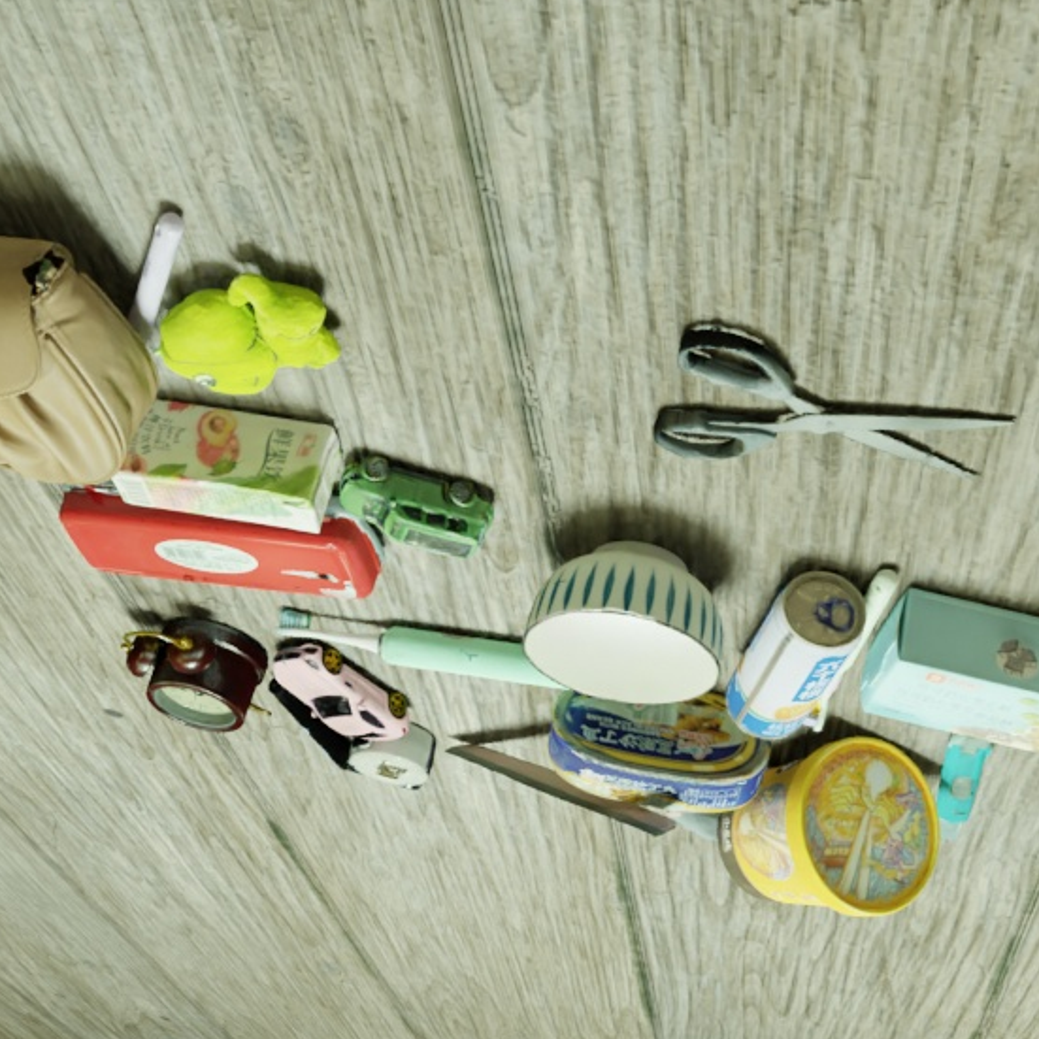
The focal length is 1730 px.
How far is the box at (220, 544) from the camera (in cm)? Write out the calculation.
Opposite edges: (62, 526), (382, 563)
Actual size across the line of sight ≈ 20.0 cm
Apparent size = √((382 − 62)² + (563 − 526)²) = 322 px
Distance = focal length × actual size ÷ apparent size = 1730 × 20.0 ÷ 322 = 107.5 cm
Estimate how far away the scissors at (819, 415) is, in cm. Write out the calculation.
Opposite edges: (688, 324), (1013, 423)
Actual size across the line of sight ≈ 16.6 cm
Apparent size = √((1013 − 688)² + (423 − 324)²) = 340 px
Distance = focal length × actual size ÷ apparent size = 1730 × 16.6 ÷ 340 = 84.5 cm
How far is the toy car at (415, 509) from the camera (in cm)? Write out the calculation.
Opposite edges: (338, 485), (489, 527)
Actual size across the line of sight ≈ 9.0 cm
Apparent size = √((489 − 338)² + (527 − 485)²) = 157 px
Distance = focal length × actual size ÷ apparent size = 1730 × 9.0 ÷ 157 = 99.2 cm
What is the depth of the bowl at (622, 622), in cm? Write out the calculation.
Opposite edges: (522, 637), (723, 639)
Actual size across the line of sight ≈ 11.8 cm
Apparent size = √((723 − 522)² + (639 − 637)²) = 201 px
Distance = focal length × actual size ÷ apparent size = 1730 × 11.8 ÷ 201 = 101.6 cm
